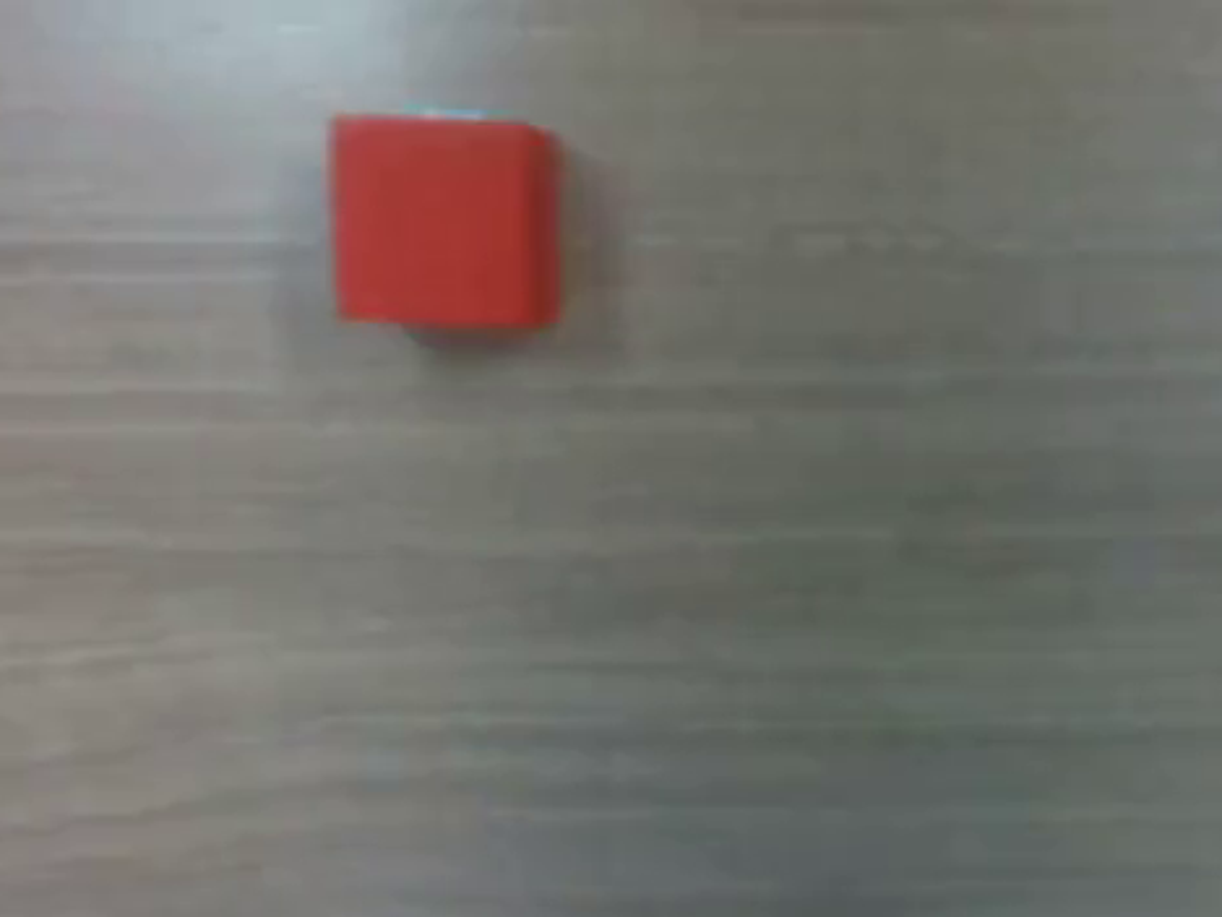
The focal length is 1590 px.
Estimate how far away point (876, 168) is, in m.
0.227
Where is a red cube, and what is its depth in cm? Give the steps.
Location: (446, 220)
Opposite edges: (332, 224), (561, 224)
Apparent size = 561 - 332 = 229 px
Physical size ≈ 3.2 cm
Depth = focal length · physical size / apparent size = 1590 · 3.2 / 229 = 22.2 cm
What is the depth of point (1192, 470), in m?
0.236
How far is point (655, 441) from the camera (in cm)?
23.7
